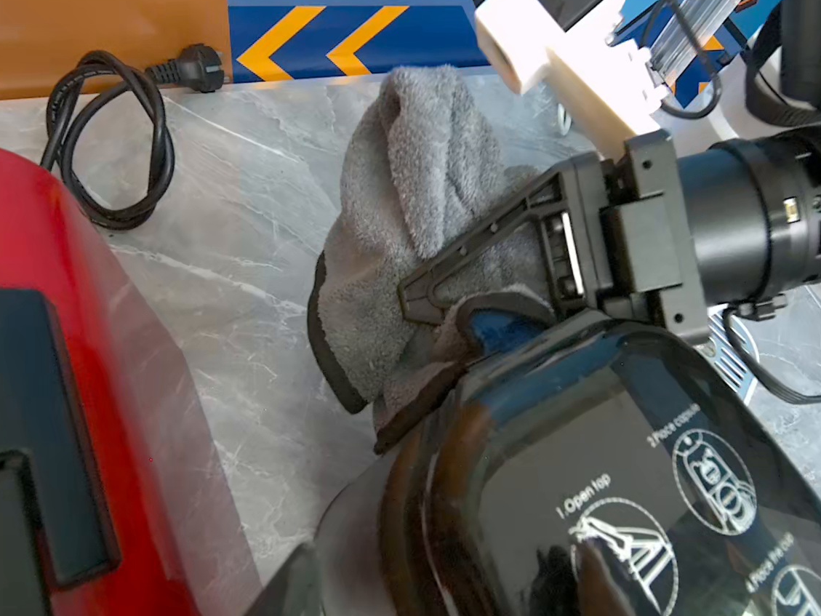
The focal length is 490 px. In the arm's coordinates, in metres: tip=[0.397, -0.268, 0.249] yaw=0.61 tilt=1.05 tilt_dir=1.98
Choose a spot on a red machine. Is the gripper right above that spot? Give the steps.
Red machine: at (14, 577)
Going straight down, the gripper lands at: (453, 566)
Gap right in the picture: about -0.083 m
Gap up in the picture: about 0.000 m
Picture right, in the arm's axes = (cos(yaw), sin(yaw)) = (cos(0.61), sin(0.61)) = (0.820, 0.573)
Picture up, in the arm's axes = (-sin(yaw), cos(yaw)) = (-0.573, 0.820)
Move = gap right * picture right + gap up * picture up = -0.083 * (0.820, 0.573) + 0.000 * (-0.573, 0.820) = (-0.068, -0.048) m
Goal = tip + move = (0.397, -0.268) + (-0.068, -0.048) = (0.329, -0.316) m
Distance to move = sqrt((-0.068)^2 + (-0.048)^2) = 0.083 m
Lined up (within 0.02 m)? 0.083 >= 0.02, so no
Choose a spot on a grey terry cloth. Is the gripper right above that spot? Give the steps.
Grey terry cloth: at (427, 177)
Going straight down, the gripper lands at: (453, 566)
Gap right in the picture: about 0.001 m
Gap up in the picture: about 0.124 m
Picture right, in the arm's axes = (cos(yaw), sin(yaw)) = (cos(0.61), sin(0.61)) = (0.820, 0.573)
Picture up, in the arm's axes = (-sin(yaw), cos(yaw)) = (-0.573, 0.820)
Move = gap right * picture right + gap up * picture up = 0.001 * (0.820, 0.573) + 0.124 * (-0.573, 0.820) = (-0.070, 0.102) m
Goal = tip + move = (0.397, -0.268) + (-0.070, 0.102) = (0.327, -0.166) m
Distance to move = sqrt((-0.070)^2 + 0.102^2) = 0.124 m
Lined up (within 0.02 m)? 0.124 >= 0.02, so no
